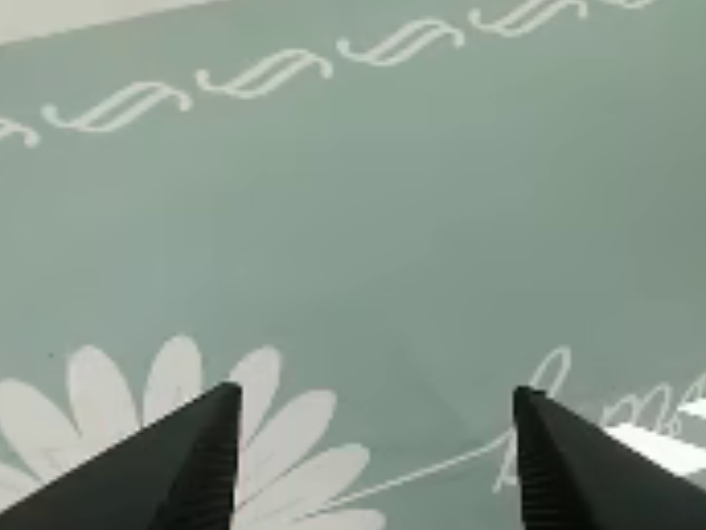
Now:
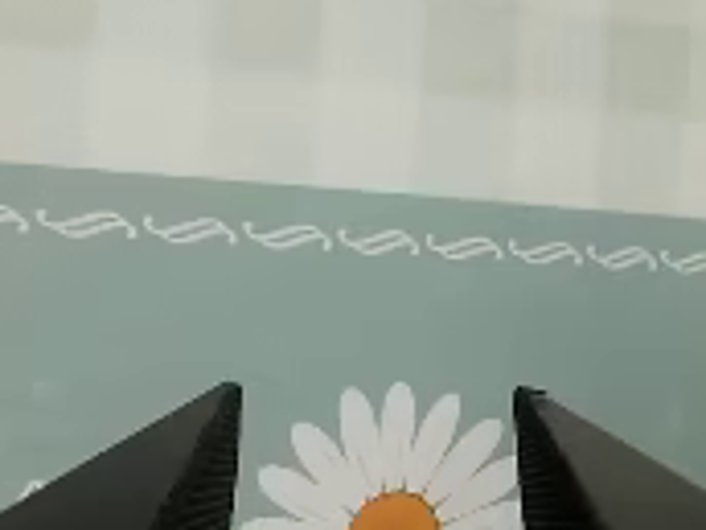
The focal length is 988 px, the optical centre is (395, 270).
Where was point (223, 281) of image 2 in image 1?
out of view
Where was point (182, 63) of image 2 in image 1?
out of view
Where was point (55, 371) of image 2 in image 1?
out of view
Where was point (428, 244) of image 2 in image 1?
[46, 118]
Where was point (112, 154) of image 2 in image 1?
out of view
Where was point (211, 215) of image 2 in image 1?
out of view
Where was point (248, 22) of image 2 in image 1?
out of view
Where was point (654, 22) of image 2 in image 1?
out of view
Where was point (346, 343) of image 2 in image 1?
out of view
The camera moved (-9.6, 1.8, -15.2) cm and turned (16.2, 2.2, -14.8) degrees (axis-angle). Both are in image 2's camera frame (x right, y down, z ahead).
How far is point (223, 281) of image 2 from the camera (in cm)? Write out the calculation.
Same point in image 1: out of view, so can't triangulate
Depth ≈ 34.8 cm
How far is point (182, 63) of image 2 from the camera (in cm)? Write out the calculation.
Same point in image 1: out of view, so can't triangulate
Depth ≈ 33.9 cm
